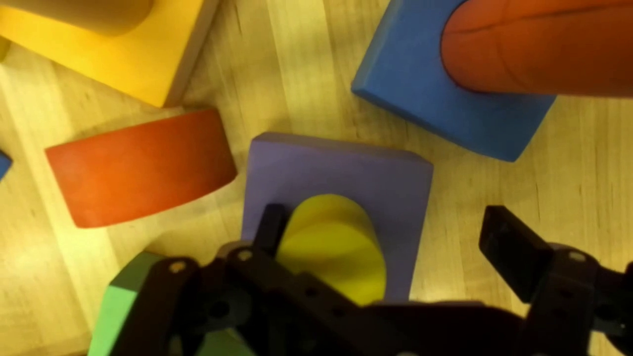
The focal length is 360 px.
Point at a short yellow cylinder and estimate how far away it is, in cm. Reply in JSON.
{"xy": [333, 252], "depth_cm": 12.2}
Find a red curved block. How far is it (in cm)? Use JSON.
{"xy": [143, 171], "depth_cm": 14.7}
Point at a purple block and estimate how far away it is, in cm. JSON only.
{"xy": [340, 167], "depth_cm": 15.1}
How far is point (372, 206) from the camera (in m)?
0.155
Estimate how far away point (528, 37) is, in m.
0.093
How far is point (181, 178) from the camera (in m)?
0.154
